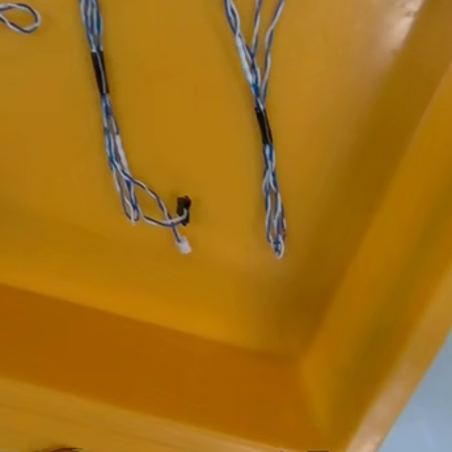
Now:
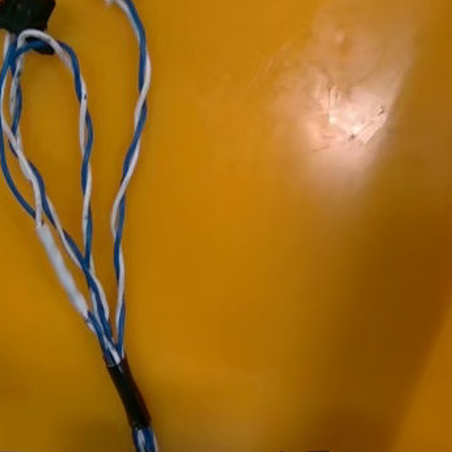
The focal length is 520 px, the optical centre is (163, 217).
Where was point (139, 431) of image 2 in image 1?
[267, 146]
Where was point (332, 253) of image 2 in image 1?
[372, 65]
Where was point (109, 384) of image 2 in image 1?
[255, 123]
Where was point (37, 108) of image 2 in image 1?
out of view
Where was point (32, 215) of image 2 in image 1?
[234, 32]
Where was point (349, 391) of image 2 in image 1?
[373, 140]
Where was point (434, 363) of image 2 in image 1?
[420, 129]
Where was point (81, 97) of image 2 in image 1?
out of view
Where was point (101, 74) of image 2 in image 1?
out of view
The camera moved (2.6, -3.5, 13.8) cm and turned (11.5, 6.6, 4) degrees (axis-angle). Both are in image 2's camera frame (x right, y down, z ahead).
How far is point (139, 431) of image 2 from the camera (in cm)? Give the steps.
Same point in image 1: (267, 146)
Lens distortion: small
Without the rotation = (267, 146) rotated by (-11.5, -6.6, -4) degrees = (204, 246)
Disparity in y = 246 - 431 = -185 px
Pixels from centre = 246 - 217 = 29 px
Depth = (focal length · move down - pixels from centre · move ahead) / disparity = (520 · (-3.5) - 29 · 13.8) / (-185) = (-1820 - 400.2) / (-185) = -2220.2 / (-185) = 12.0 cm
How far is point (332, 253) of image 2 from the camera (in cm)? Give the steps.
Same point in image 1: (372, 65)
Lens distortion: small
Without the rotation = (372, 65) rotated by (-11.5, -6.6, -4) degrees = (292, 166)
Disparity in y = 166 - 253 = -87 px
Pixels from centre = 166 - 217 = -51 px
Depth = (focal length · move down - pixels from centre · move ahead) / disparity = (520 · (-3.5) - (-51) · 13.8) / (-87) = (-1820 - (-703.8)) / (-87) = -1116.2 / (-87) = 12.8 cm
